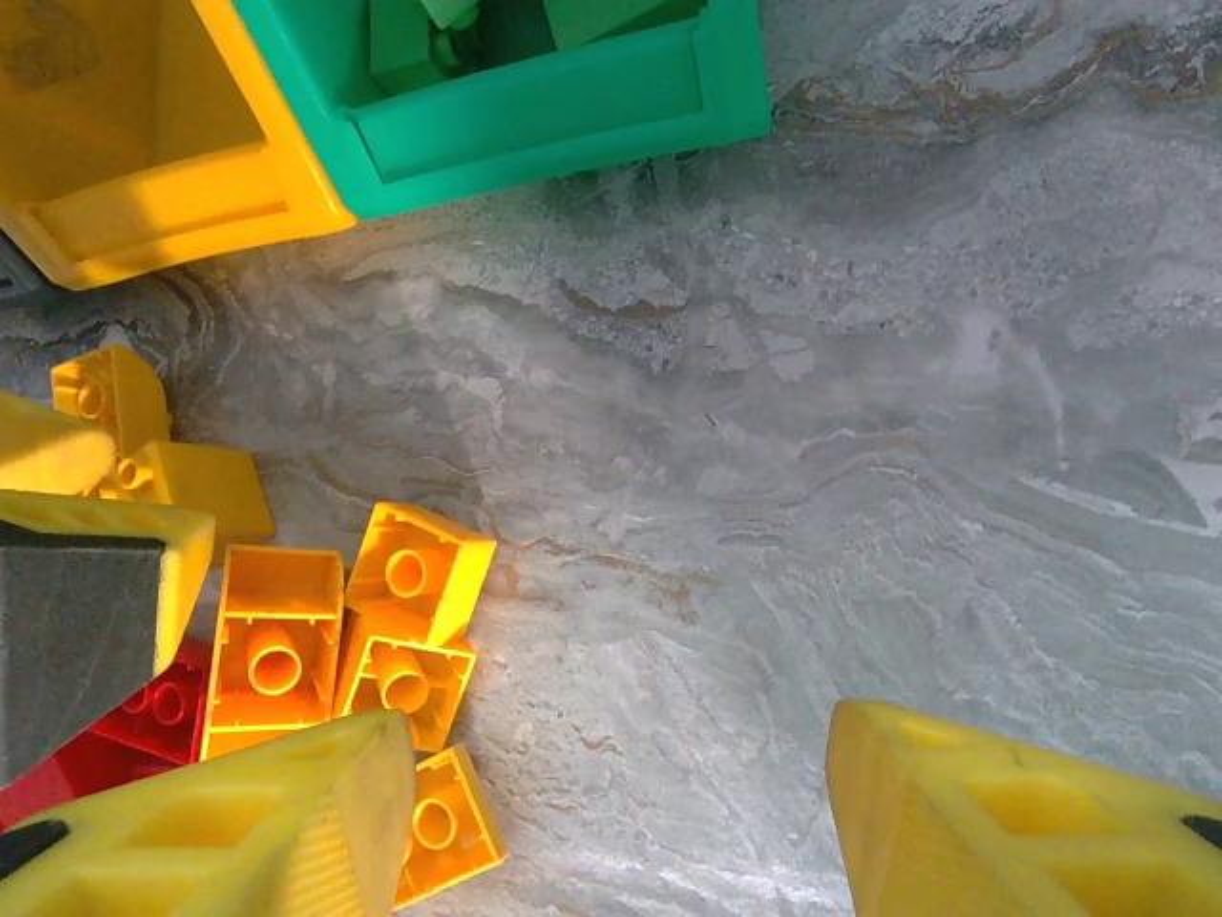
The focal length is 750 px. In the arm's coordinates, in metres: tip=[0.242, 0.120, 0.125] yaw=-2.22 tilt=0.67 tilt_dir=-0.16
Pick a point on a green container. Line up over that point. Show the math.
Green container: pixel (676, 86)
Going straight down, the gripper lands at: (769, 647)
Error right in the image ≈ -0.009 m
Error up in the image ≈ 0.134 m
Image right, in the arm's axes = (cos(yaw), sin(yaw)) = (cos(-2.22), sin(-2.22)) = (-0.605, -0.797)
Image up, in the arm's axes = (-sin(yaw), cos(yaw)) = (0.797, -0.605)
Move = error right × image right + error up × image up = -0.009 × (-0.605, -0.797) + 0.134 × (0.797, -0.605) = (0.112, -0.074) m
Target = tip + move = (0.242, 0.120) + (0.112, -0.074) = (0.354, 0.046) m
Length of the move = √(0.112² + (-0.074)²) = 0.134 m
Lined up to begin with (within 0.02 m)? 0.134 ≥ 0.02, so no
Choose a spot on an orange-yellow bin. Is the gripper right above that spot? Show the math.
Orange-yellow bin: pixel (188, 96)
Going straight down, the gripper lands at: (769, 647)
Error right in the image ≈ -0.205 m
Error up in the image ≈ 0.199 m
Image right, in the arm's axes = (cos(yaw), sin(yaw)) = (cos(-2.22), sin(-2.22)) = (-0.605, -0.797)
Image up, in the arm's axes = (-sin(yaw), cos(yaw)) = (0.797, -0.605)
Move = error right × image right + error up × image up = -0.205 × (-0.605, -0.797) + 0.199 × (0.797, -0.605) = (0.283, 0.043) m
Target = tip + move = (0.242, 0.120) + (0.283, 0.043) = (0.525, 0.163) m
Length of the move = √(0.283² + 0.043²) = 0.286 m
Lined up (within 0.02 m)? 0.286 ≥ 0.02, so no
